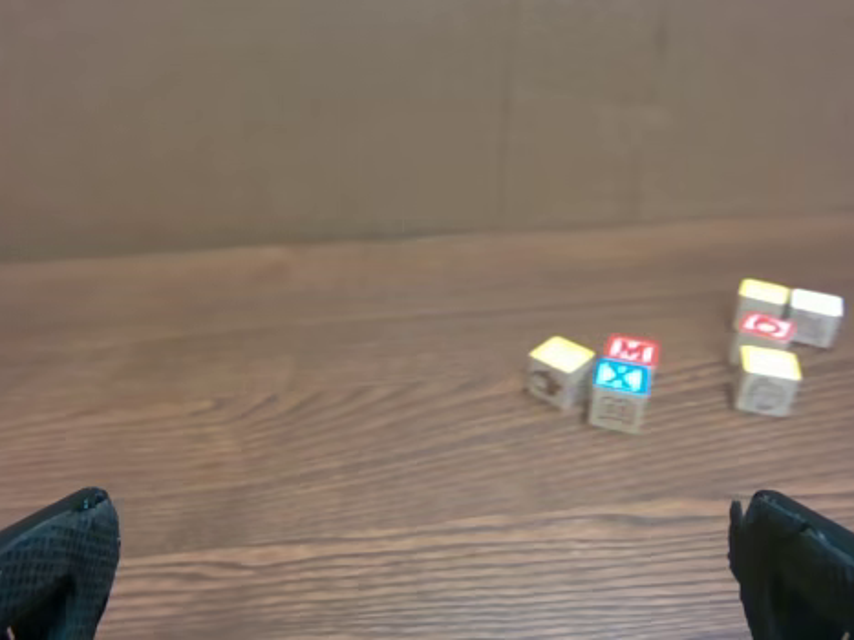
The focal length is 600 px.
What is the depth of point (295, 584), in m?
0.271
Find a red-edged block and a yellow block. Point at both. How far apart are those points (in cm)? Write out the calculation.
Red-edged block: at (626, 348), depth ~ 37.9 cm
Yellow block: at (565, 355), depth ~ 37.5 cm
Gap in the image plane ~ 4.0 cm
Depth gap = 37.9 - 37.5 = 0.4 cm
Straight-line distance = sqrt(gap in the image plane**2 + depth gap**2) = sqrt(4.0**2 + 0.4**2) = 4.0 cm
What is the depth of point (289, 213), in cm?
62.4
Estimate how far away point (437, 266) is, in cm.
55.8
